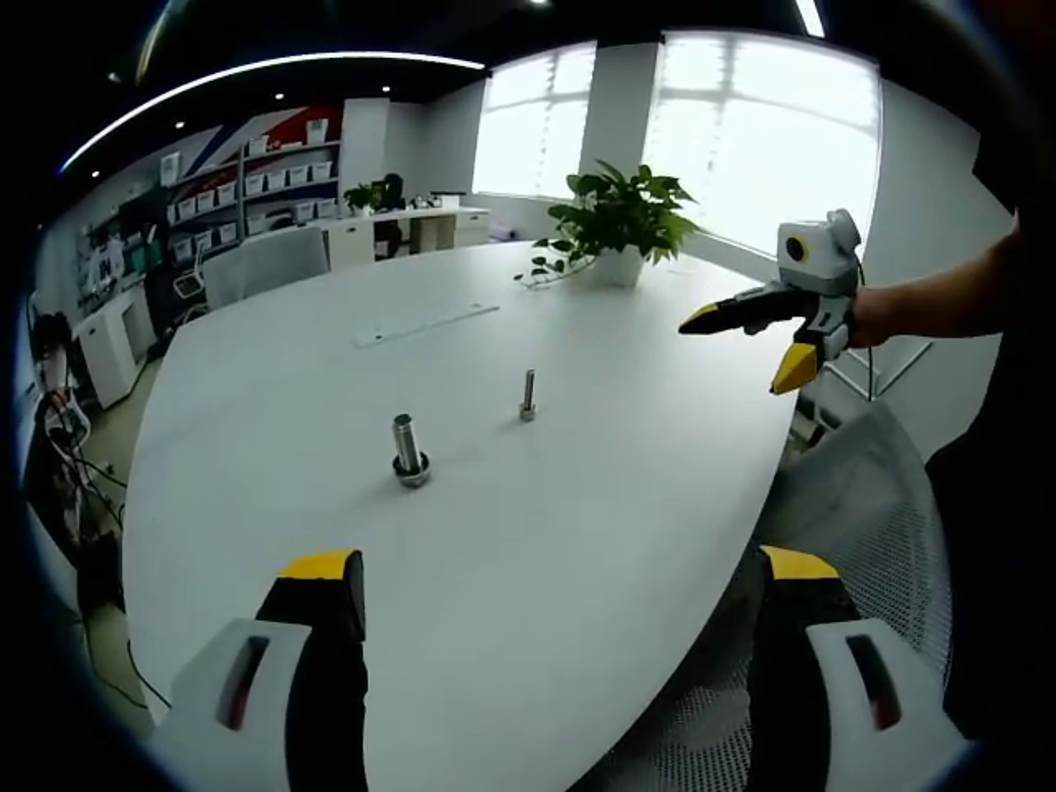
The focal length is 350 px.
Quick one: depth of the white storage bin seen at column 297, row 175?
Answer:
2.788 meters.
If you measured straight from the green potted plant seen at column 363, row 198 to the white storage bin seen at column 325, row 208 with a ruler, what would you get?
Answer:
1.577 meters.
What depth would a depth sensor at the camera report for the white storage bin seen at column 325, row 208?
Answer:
3.197 meters.
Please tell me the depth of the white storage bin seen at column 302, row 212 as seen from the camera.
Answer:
3.042 meters.
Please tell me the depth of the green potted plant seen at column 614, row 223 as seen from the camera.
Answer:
0.801 meters.
